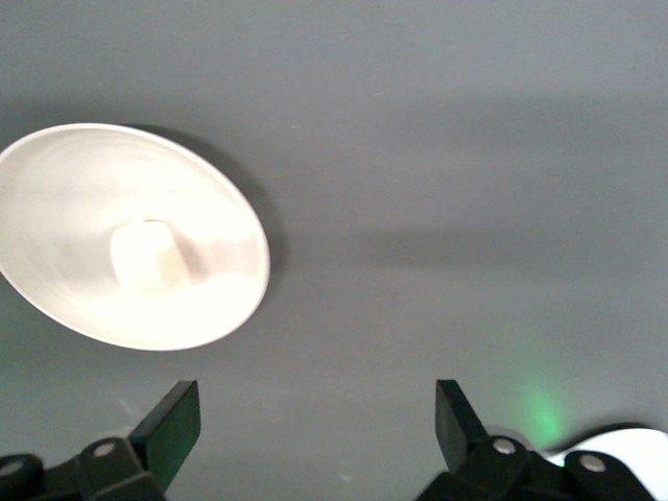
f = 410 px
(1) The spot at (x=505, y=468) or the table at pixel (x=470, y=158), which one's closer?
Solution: The nearer one is the spot at (x=505, y=468).
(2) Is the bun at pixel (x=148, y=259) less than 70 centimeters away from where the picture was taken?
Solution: Yes.
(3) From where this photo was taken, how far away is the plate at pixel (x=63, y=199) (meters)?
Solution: 0.296 meters from the camera.
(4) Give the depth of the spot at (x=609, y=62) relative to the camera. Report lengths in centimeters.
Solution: 26.4 centimeters from the camera.
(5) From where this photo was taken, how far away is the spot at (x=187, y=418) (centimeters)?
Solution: Estimated at 14.2 centimeters.
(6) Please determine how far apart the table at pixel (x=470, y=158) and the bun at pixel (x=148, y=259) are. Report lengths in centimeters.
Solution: Roughly 24.3 centimeters.
